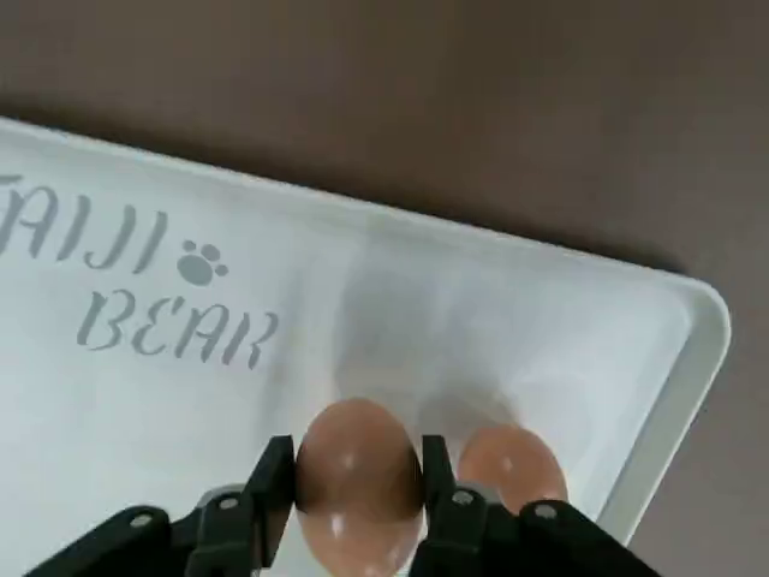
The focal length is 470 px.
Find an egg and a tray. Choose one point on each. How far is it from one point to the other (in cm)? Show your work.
Egg: at (506, 457), depth: about 17.3 cm
Tray: at (190, 307), depth: about 16.3 cm
Difference in the image plane: about 12.7 cm
Depth difference = 17.3 - 16.3 = 1.0 cm
Distance = sqrt(difference in the image plane^2 + depth difference^2) = sqrt(12.7^2 + 1.0^2) = 12.7 cm
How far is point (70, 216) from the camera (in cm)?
14.7
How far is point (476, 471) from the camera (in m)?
0.174
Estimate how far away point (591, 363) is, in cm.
19.9
